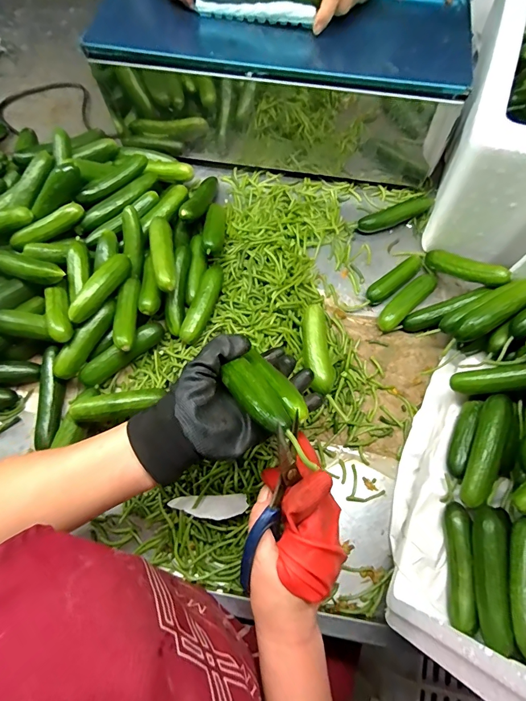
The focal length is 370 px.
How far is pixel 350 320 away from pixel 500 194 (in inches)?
8.75

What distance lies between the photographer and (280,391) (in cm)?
33.2

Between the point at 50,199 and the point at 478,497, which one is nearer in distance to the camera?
the point at 478,497

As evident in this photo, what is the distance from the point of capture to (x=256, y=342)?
47.1 cm

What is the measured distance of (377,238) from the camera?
56.5 centimetres

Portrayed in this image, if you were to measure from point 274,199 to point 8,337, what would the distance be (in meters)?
0.42

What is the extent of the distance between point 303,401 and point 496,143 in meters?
0.34

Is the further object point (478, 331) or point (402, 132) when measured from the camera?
point (402, 132)

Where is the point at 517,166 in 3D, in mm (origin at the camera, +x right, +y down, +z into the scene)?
(267, -192, 387)

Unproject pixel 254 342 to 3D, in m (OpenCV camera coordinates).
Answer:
(-0.011, -0.011, 0.470)

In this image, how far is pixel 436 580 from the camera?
1.222ft

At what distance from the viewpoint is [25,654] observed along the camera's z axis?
0.560 ft

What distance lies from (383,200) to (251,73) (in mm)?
267

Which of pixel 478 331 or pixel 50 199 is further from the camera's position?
pixel 50 199

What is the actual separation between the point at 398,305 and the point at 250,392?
0.933 ft

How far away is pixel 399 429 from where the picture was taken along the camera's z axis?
46.3 cm

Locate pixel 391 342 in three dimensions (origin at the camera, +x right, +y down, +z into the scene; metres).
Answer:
(0.175, -0.010, 0.504)

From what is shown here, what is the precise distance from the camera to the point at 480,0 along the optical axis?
0.62 metres

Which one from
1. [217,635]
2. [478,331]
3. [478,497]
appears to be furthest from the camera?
[478,331]

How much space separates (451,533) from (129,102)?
757 millimetres

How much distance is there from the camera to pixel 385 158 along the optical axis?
572 millimetres

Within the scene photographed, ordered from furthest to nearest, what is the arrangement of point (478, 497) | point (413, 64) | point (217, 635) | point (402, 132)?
point (402, 132) → point (413, 64) → point (478, 497) → point (217, 635)

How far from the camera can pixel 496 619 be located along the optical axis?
1.041ft
